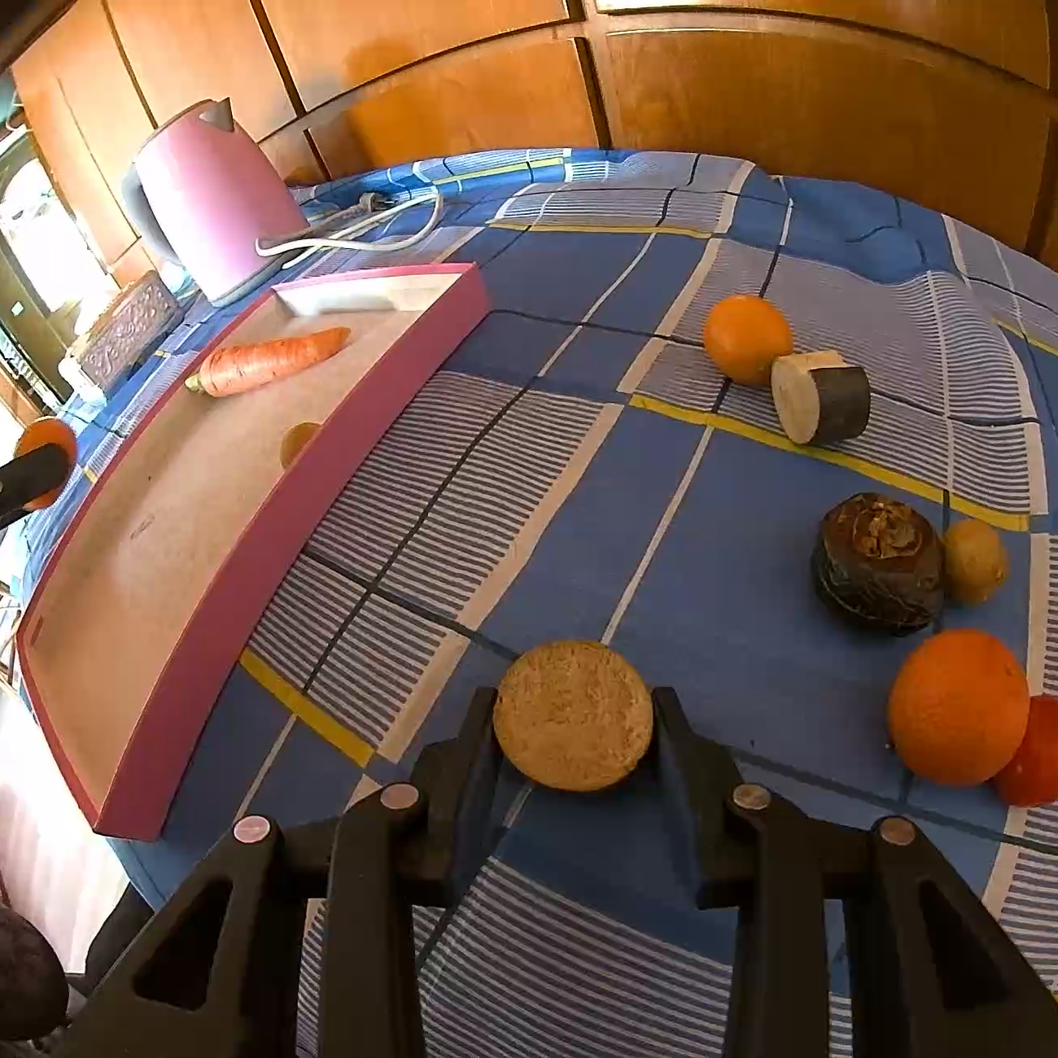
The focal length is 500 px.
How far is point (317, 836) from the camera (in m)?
0.07
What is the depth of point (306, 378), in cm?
23.4
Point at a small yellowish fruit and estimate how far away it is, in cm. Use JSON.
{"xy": [975, 561], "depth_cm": 10.7}
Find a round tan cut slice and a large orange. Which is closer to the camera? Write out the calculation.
Round tan cut slice: pixel (574, 714), depth: about 10.4 cm
Large orange: pixel (957, 705), depth: about 8.3 cm
Comparison: 8.3 < 10.4
Answer: large orange
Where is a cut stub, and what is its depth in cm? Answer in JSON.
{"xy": [819, 395], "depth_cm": 13.8}
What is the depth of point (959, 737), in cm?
8.1
